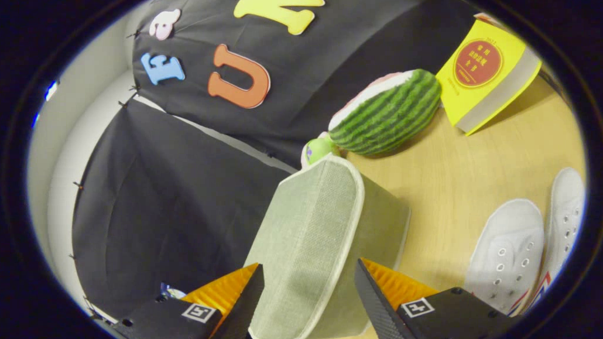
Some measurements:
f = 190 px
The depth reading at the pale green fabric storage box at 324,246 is 174 millimetres.
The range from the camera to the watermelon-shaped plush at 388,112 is 308 millimetres.
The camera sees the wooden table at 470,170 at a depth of 189 millimetres.
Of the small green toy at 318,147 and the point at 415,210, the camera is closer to the point at 415,210.
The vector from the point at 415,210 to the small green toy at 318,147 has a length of 360 millimetres.
